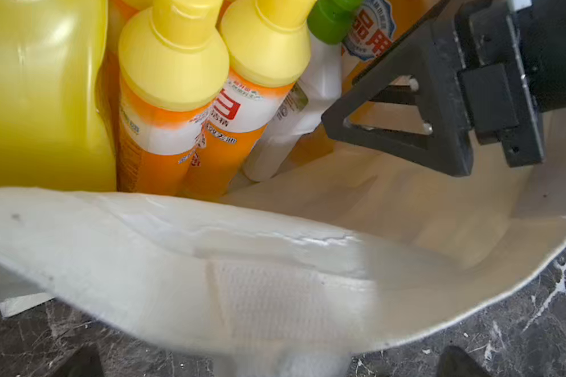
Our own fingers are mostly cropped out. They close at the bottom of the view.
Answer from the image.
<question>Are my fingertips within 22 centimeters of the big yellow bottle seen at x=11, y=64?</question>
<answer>yes</answer>
